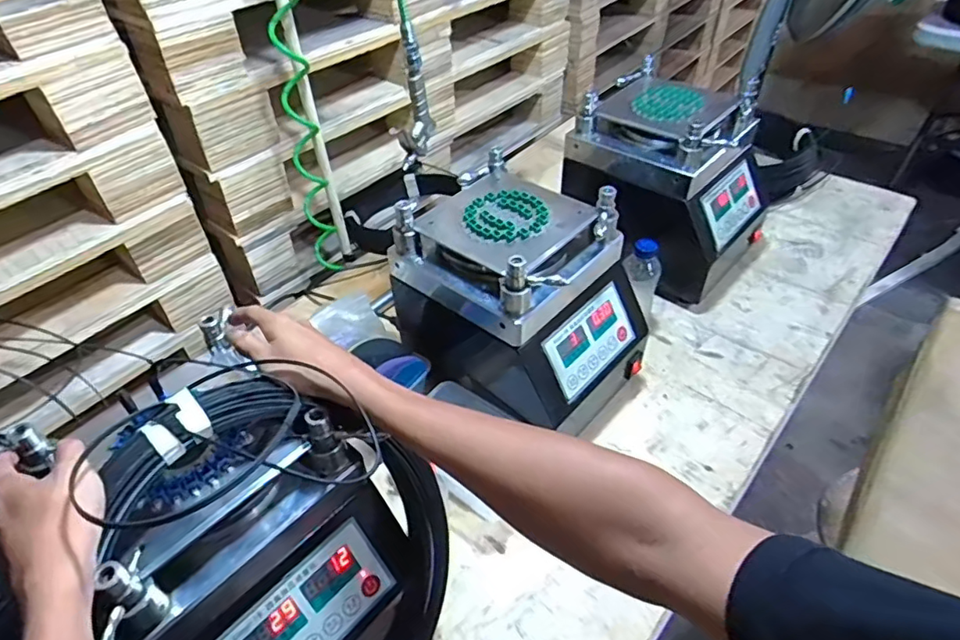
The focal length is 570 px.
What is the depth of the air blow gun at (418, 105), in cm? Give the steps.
Opposite edges: (410, 22), (407, 165)
Real span ~ 19.0 cm
Span in the image = sqrt((410 - 407)**2 + (165 - 22)**2) = 143 px
Distance = focal length * real span / span in the image = 570 * 19.0 / 143 = 75.7 cm
